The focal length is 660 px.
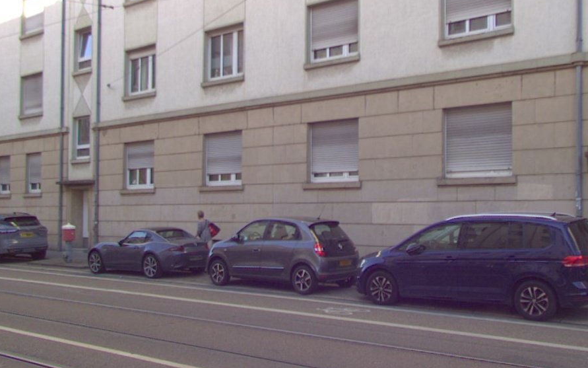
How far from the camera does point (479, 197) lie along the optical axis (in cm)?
1498

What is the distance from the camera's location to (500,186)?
1469 centimetres

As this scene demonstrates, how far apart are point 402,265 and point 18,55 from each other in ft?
74.2

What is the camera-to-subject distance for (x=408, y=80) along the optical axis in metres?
16.2

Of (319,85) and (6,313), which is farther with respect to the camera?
(319,85)

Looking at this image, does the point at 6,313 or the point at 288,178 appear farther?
the point at 288,178

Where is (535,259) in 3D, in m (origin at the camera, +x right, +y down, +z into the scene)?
(3.78, 1.14, 10.21)

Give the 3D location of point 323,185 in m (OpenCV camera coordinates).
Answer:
(0.80, 0.03, 17.71)

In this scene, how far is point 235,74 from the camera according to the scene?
20429 millimetres

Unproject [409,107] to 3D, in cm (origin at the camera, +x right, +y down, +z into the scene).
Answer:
(285, -183, 1623)

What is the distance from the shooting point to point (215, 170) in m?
20.7

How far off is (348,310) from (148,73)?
14596mm

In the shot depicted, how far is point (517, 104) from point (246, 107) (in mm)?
8168

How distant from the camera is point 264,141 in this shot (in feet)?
63.0

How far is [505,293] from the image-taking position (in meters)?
10.5

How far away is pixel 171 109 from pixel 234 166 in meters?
3.40

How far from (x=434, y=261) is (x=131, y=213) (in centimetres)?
1429

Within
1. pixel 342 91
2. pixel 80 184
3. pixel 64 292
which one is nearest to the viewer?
pixel 64 292

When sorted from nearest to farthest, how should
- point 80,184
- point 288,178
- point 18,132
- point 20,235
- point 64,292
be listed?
point 64,292, point 288,178, point 20,235, point 80,184, point 18,132

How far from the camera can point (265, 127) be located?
19.2 meters

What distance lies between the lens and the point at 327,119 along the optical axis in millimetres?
17805

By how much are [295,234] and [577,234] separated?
18.4 ft
